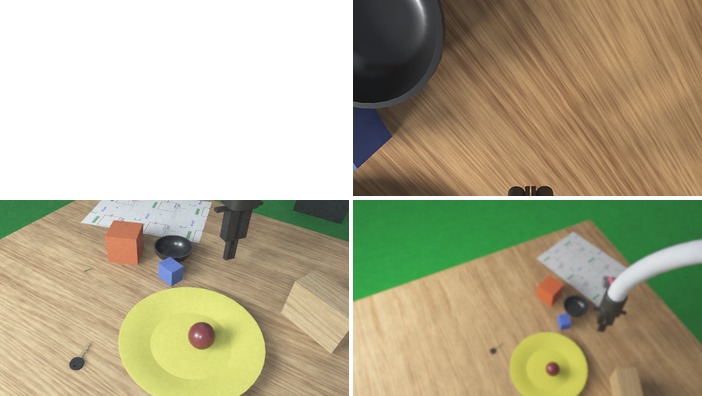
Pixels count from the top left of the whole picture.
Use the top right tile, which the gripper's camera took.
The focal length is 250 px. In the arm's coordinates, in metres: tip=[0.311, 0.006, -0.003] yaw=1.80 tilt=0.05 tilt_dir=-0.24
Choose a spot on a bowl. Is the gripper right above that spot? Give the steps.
Bowl: at (395, 49)
Going straight down, the gripper lands at: (531, 154)
Gap right in the picture ≈ -0.076 m
Gap up in the picture ≈ 0.072 m
Picture right, in the arm's axes = (cos(yaw), sin(yaw)) = (cos(1.80), sin(1.80)) = (-0.227, 0.974)
Picture up, in the arm's axes = (-sin(yaw), cos(yaw)) = (-0.974, -0.227)
Move = gap right · picture right + gap up · picture up = -0.076 · (-0.227, 0.974) + 0.072 · (-0.974, -0.227) = (-0.053, -0.090) m
Goal = tip + move = (0.311, 0.006) + (-0.053, -0.090) = (0.258, -0.084) m
Length of the move = √((-0.053)² + (-0.090)²) = 0.104 m
Lined up (within 0.02 m)? 0.104 ≥ 0.02, so no
